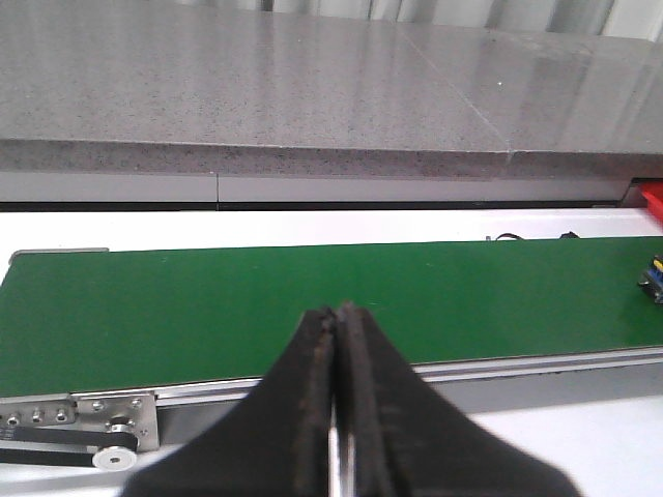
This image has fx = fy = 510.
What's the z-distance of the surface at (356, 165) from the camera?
Roughly 63.6 centimeters

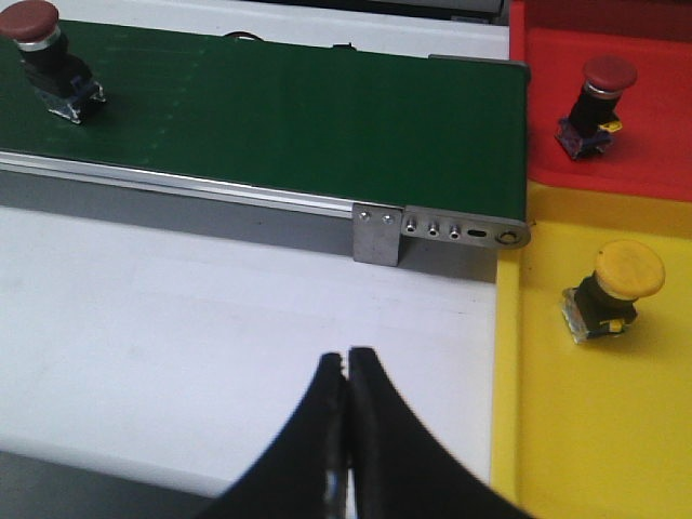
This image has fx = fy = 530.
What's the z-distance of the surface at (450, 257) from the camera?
Roughly 40.2 centimeters

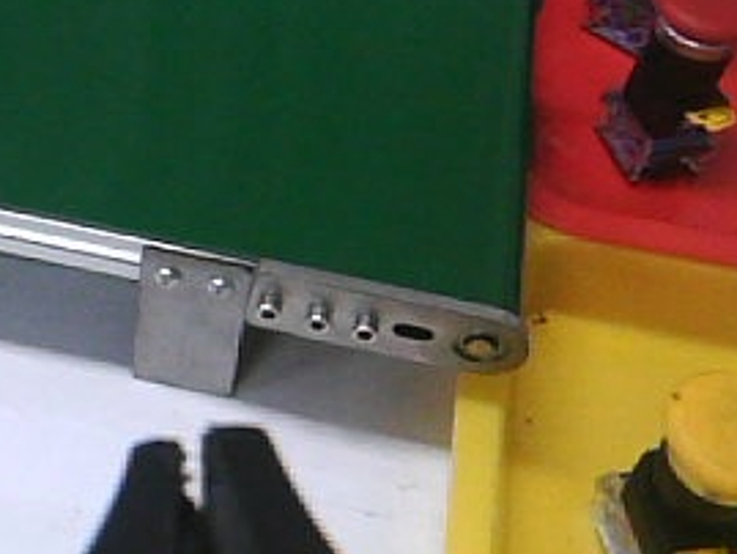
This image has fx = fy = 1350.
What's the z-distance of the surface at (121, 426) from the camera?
Roughly 42.9 centimeters

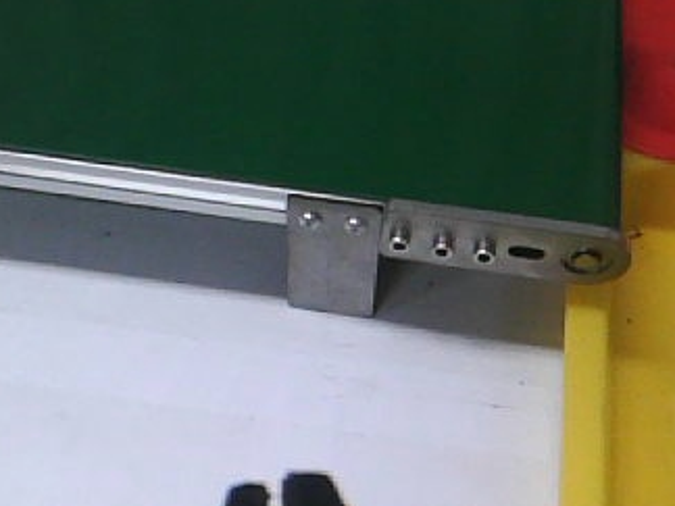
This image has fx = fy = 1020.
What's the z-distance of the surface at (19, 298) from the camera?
Roughly 40.1 centimeters

